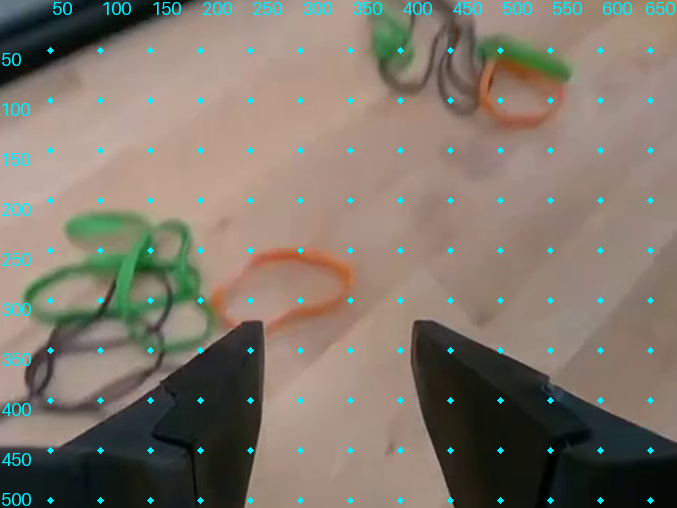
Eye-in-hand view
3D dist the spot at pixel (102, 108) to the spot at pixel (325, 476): 21.7cm
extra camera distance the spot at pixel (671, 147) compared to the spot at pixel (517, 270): 8.0cm
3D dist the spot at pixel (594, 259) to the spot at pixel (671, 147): 12.9cm
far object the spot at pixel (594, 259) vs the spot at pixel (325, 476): The spot at pixel (594, 259)
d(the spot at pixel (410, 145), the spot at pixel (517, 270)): 9.7cm
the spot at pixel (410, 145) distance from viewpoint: 30.8cm
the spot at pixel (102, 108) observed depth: 25.5cm
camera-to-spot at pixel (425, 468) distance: 24.4cm
